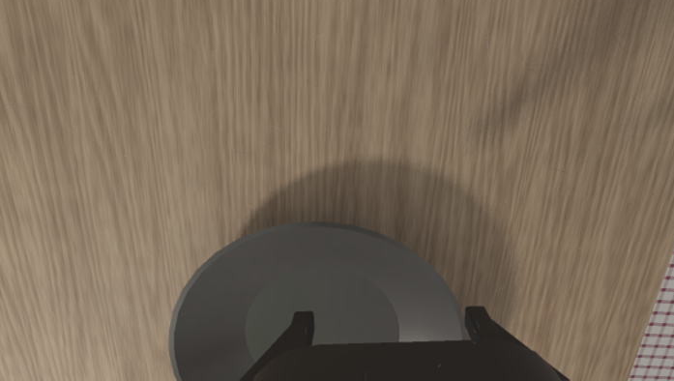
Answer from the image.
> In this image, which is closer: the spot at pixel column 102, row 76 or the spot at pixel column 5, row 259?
The spot at pixel column 102, row 76 is nearer.
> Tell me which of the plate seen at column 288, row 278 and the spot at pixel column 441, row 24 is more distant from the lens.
The plate seen at column 288, row 278, it's more distant.
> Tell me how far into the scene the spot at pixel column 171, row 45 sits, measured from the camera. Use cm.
That's 19.5 cm.
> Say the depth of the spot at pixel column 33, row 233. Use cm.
23.1 cm or so.
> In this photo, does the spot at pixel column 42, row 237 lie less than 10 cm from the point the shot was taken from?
No.
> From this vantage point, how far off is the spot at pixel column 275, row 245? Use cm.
20.6 cm or so.
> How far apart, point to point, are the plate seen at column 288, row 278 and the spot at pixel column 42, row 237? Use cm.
About 14.3 cm.
